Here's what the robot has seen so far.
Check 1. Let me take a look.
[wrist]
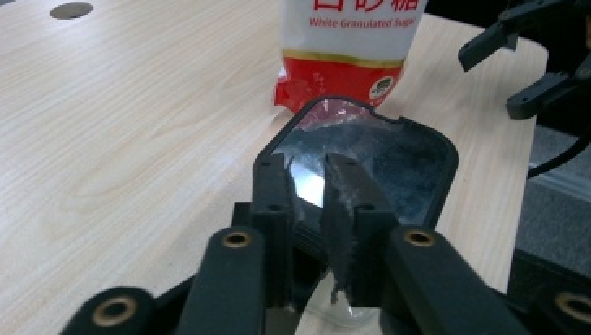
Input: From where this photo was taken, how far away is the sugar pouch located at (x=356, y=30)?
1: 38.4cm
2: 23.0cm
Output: 2: 23.0cm
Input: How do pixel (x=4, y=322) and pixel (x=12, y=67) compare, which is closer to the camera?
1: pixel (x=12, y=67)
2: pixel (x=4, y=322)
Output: 2: pixel (x=4, y=322)
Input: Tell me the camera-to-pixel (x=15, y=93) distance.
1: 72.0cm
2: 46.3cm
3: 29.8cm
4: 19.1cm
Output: 3: 29.8cm
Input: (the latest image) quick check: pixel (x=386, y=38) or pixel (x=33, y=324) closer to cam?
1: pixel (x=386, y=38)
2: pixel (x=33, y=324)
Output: 2: pixel (x=33, y=324)
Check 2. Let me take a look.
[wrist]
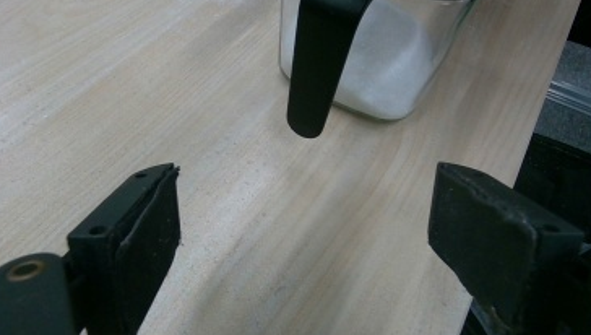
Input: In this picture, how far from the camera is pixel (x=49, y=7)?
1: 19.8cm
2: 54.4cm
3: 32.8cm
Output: 1: 19.8cm
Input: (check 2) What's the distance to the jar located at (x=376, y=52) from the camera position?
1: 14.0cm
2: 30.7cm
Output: 1: 14.0cm
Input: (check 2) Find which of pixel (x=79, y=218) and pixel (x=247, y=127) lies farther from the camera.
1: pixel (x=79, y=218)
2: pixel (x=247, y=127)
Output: 2: pixel (x=247, y=127)
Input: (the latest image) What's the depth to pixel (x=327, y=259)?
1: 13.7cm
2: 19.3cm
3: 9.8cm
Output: 1: 13.7cm
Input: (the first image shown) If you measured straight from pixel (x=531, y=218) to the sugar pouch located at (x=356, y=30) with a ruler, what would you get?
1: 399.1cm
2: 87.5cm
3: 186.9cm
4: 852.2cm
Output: 2: 87.5cm
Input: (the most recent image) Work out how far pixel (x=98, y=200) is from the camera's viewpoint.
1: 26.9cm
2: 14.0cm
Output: 2: 14.0cm
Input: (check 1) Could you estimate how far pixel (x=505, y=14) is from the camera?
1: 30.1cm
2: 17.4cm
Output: 1: 30.1cm
